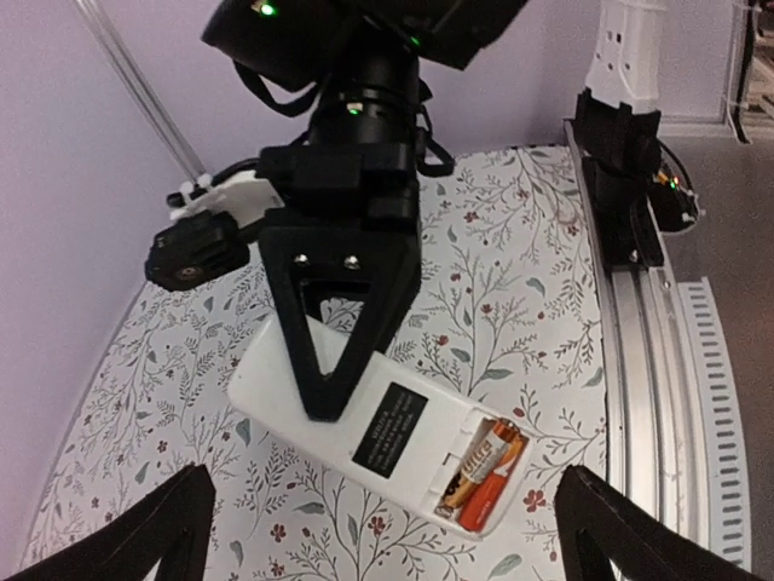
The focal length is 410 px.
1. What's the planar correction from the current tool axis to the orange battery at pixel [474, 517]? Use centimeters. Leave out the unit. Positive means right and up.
(+3.6, -6.0)
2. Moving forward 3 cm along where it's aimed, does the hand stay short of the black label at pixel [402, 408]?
yes
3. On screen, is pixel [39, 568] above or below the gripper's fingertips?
below
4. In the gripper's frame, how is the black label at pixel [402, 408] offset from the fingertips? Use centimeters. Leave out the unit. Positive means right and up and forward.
(+0.7, -2.6, +6.3)
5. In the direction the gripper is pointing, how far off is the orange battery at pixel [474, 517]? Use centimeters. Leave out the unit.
3.2
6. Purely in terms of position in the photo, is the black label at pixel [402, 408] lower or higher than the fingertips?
higher
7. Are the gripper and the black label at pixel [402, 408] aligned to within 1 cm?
no
